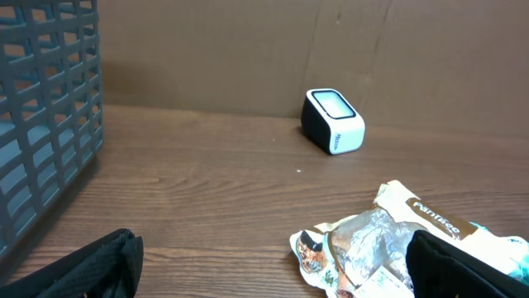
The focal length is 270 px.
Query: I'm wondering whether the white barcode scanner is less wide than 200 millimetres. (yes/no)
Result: yes
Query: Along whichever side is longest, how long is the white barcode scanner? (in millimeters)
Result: Probably 145 millimetres.
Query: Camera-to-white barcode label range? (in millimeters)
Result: Maybe 249 millimetres.
